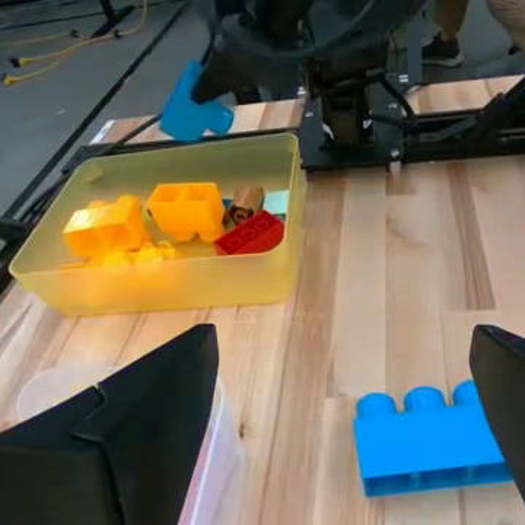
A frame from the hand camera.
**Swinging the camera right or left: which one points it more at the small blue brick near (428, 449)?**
Right.

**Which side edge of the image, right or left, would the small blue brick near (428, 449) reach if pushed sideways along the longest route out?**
Left.

